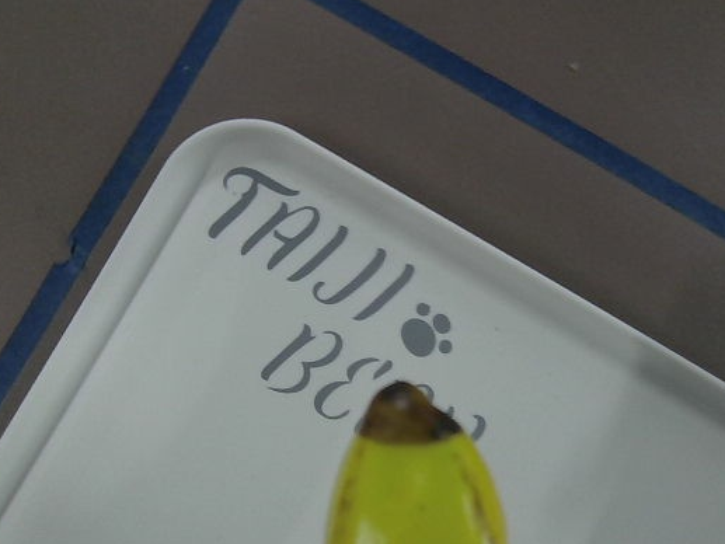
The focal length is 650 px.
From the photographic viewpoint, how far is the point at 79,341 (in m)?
0.233

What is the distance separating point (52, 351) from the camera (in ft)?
0.787

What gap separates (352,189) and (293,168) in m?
0.023

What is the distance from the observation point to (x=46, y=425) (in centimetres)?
23.4

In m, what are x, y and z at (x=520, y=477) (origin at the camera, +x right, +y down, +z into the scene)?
(0.058, 0.076, 0.238)

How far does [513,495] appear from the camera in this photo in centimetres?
23.7

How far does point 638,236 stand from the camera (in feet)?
0.812

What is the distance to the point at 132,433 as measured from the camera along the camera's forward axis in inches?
9.30

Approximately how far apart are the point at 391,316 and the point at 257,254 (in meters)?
0.055

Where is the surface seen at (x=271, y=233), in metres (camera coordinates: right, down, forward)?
(-0.034, -0.014, 0.243)

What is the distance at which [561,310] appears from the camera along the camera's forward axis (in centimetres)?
24.1

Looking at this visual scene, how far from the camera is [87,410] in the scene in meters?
0.237

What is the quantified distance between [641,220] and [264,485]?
0.172 m

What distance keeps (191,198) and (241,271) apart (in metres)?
0.033

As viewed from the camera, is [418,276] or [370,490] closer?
[370,490]

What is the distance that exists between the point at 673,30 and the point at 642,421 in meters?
0.150

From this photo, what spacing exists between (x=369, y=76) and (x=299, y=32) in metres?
0.031

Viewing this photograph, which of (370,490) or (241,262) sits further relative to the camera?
(241,262)

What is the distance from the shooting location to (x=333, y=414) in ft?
0.782

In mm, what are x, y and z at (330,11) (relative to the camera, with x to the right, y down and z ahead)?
(-12, -99, 252)
